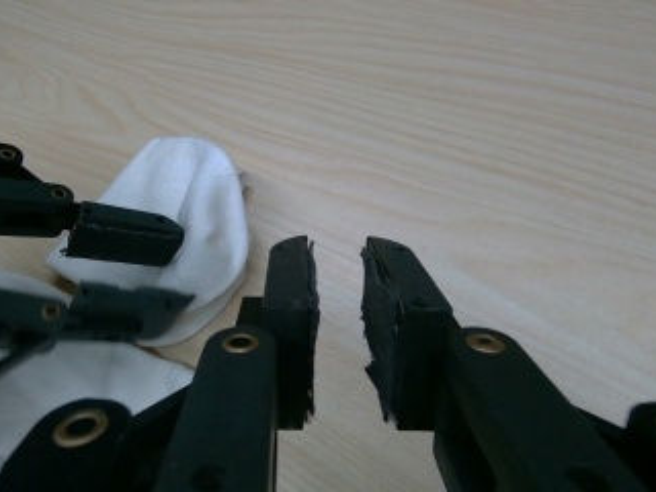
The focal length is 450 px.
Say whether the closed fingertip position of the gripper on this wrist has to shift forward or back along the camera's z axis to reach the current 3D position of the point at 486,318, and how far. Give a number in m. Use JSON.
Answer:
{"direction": "forward", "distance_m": 0.056}

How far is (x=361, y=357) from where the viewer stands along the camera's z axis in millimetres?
166

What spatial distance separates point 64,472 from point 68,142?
0.25 m

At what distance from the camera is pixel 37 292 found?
19.5 cm

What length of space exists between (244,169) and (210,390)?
0.18m

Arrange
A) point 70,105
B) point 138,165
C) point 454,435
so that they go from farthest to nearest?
point 70,105
point 138,165
point 454,435

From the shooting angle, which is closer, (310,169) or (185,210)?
(185,210)

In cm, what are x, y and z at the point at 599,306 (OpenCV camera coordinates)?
(9.8, 2.2, 16.7)

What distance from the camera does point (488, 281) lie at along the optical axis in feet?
0.58

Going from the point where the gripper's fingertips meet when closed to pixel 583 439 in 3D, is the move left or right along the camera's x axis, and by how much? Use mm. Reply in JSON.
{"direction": "right", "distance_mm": 27}

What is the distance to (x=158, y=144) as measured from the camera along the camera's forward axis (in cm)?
21.1

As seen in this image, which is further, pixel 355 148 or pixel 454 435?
pixel 355 148

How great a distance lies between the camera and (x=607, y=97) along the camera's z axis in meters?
0.22

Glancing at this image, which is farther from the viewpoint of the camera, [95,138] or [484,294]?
[95,138]

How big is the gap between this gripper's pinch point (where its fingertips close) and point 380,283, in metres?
0.03

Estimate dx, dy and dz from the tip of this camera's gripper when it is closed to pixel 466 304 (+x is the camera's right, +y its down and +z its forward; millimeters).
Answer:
(51, 16, 60)

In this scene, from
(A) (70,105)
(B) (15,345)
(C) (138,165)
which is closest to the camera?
(B) (15,345)

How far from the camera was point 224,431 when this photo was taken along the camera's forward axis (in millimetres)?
52

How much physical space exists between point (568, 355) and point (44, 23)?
1.349 feet

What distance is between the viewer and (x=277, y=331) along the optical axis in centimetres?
7.4

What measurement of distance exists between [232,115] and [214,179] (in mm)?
77

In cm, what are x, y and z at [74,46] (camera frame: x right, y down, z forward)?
(-18.3, -14.5, 30.8)

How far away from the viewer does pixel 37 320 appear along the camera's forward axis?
0.403ft

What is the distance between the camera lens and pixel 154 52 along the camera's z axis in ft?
0.95

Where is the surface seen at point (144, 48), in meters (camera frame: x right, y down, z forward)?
(-0.125, -0.135, 0.295)

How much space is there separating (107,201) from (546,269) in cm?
19.7

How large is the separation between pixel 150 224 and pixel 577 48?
9.16 inches
